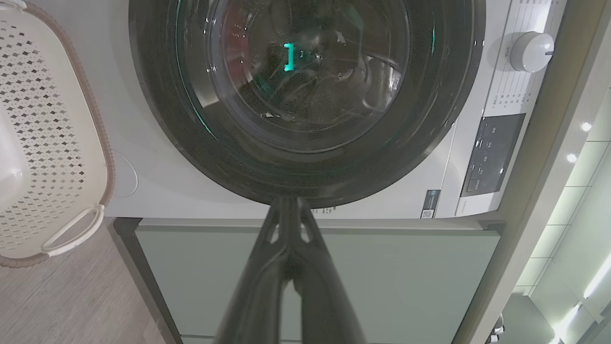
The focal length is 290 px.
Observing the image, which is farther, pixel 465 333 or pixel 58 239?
pixel 465 333

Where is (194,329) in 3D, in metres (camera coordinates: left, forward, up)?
(0.329, 0.838, -0.466)

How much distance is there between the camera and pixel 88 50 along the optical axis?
448mm

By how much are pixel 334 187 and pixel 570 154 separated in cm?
39.0

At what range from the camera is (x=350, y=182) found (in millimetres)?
491

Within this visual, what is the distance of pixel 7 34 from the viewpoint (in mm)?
366

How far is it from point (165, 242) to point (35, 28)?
46.6 centimetres

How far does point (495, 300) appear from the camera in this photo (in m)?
0.651

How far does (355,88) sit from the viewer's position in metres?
0.458

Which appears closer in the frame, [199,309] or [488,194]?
[488,194]

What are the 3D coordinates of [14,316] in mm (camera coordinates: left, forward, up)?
(489, 444, -244)

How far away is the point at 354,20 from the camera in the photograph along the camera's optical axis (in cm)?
41.9

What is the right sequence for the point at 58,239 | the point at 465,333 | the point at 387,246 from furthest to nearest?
the point at 465,333 → the point at 387,246 → the point at 58,239

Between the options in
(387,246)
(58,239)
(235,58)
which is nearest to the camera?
(58,239)

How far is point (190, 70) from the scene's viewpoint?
16.79 inches

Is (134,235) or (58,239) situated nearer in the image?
(58,239)

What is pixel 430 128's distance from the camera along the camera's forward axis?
44.3 centimetres

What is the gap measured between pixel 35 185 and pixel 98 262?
0.892 ft

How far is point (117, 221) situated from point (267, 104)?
1.638 feet

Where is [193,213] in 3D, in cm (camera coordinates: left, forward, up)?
(23.3, 59.5, -8.7)

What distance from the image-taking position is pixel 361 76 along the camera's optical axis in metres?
0.449

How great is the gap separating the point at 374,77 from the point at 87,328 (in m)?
0.790

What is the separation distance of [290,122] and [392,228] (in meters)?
0.298
